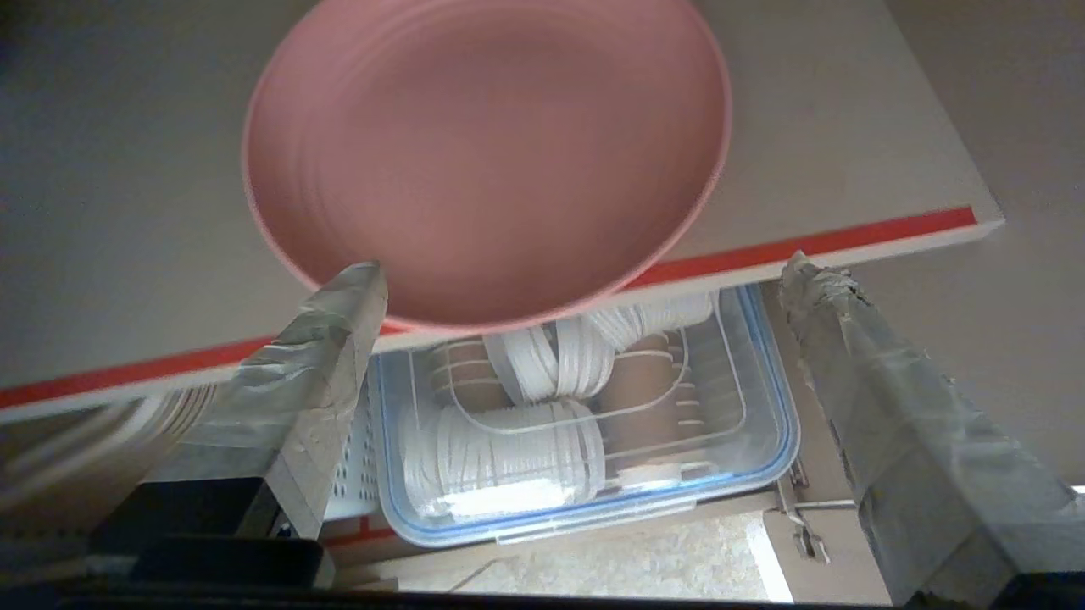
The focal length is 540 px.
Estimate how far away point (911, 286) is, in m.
0.270
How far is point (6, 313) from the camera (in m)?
0.241
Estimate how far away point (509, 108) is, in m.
0.262
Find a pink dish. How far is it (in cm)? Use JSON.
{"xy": [484, 146], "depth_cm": 25.4}
